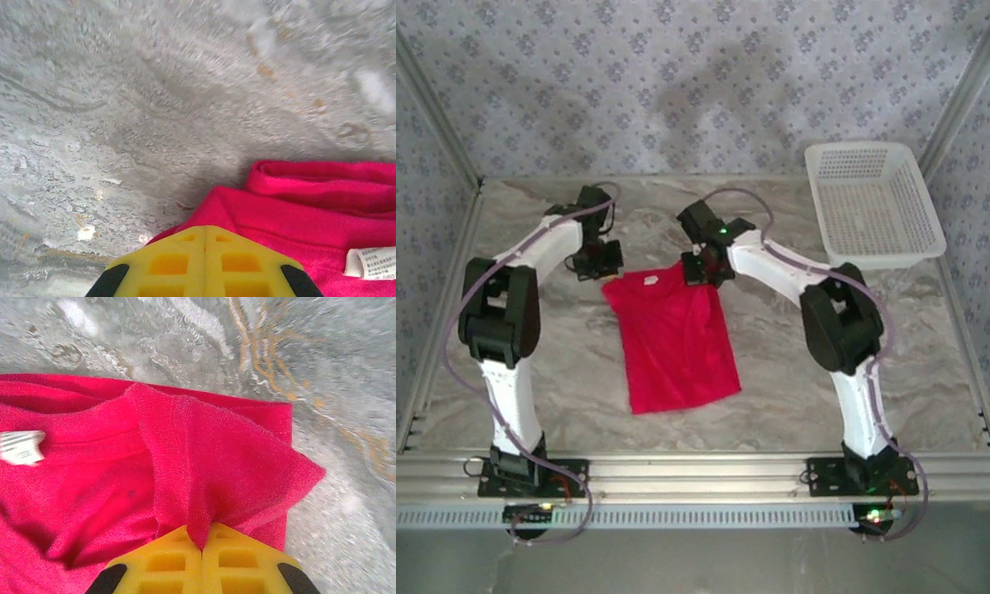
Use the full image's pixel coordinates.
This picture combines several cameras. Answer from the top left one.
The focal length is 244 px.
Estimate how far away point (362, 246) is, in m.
0.117
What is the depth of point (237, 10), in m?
0.108
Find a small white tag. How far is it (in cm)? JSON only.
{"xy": [371, 263], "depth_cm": 11.2}
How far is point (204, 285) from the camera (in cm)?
5.5
